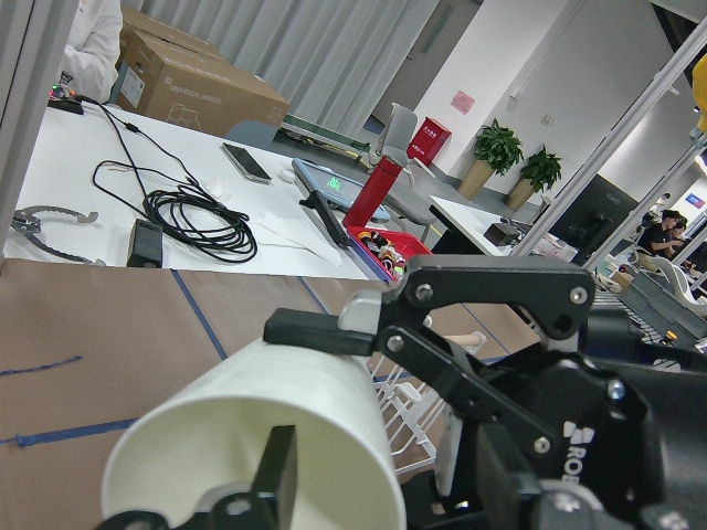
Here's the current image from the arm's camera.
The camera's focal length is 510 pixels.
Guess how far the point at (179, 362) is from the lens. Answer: I'd estimate 23 in.
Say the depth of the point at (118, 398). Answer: 20 in from the camera.
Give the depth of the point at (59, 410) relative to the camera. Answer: That's 18 in.
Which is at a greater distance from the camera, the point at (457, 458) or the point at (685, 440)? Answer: The point at (457, 458) is the more distant one.
